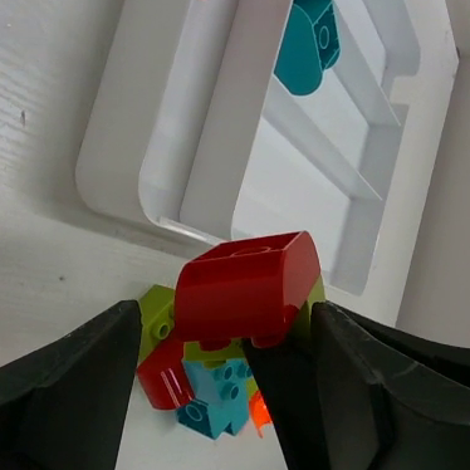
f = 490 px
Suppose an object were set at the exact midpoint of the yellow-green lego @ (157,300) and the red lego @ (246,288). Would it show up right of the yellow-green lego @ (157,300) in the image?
yes
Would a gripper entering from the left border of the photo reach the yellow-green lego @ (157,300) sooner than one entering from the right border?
yes
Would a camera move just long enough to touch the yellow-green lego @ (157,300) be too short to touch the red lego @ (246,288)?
no
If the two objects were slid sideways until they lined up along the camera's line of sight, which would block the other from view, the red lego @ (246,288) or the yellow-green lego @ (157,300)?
the red lego
